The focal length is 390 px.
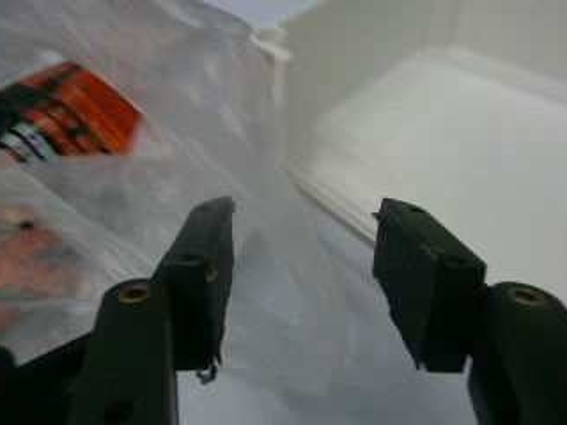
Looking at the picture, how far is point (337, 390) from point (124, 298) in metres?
0.128

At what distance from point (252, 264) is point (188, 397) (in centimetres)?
7.3

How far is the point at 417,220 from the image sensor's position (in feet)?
0.291

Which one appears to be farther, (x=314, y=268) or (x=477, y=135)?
(x=477, y=135)

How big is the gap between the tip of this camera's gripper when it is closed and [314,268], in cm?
9.7

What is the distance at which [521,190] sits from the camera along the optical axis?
0.732 ft

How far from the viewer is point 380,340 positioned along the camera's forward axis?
180 mm

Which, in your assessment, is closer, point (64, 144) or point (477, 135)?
point (64, 144)

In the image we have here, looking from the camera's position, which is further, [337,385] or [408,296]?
[337,385]

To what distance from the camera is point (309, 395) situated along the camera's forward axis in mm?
169

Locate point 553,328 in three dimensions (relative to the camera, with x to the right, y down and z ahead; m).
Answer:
(0.043, 0.019, 0.063)

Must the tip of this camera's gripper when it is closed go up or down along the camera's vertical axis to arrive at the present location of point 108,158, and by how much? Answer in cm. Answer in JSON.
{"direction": "up", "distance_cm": 3.7}

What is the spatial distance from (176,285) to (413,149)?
0.700ft

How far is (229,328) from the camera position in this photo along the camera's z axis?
0.191 meters

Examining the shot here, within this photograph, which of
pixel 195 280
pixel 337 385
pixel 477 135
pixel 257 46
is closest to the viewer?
pixel 195 280

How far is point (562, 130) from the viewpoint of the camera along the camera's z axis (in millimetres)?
249

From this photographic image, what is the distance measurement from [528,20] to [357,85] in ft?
0.385

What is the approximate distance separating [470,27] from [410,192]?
15.7 centimetres

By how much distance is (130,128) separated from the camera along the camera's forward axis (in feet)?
0.726

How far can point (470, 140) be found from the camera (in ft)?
0.826

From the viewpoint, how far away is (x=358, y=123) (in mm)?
273

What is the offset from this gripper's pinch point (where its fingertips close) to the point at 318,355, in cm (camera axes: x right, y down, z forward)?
(1.2, 6.0, 6.6)

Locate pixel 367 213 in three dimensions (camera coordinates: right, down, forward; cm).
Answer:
(4.8, 0.0, 22.3)

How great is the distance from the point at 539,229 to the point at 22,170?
10.64 inches

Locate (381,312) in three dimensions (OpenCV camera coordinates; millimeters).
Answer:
(47, 48, 188)

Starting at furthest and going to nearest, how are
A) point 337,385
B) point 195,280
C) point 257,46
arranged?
point 257,46 → point 337,385 → point 195,280

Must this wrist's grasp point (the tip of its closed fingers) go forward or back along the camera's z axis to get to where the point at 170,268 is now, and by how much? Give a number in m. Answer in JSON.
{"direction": "back", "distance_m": 0.039}
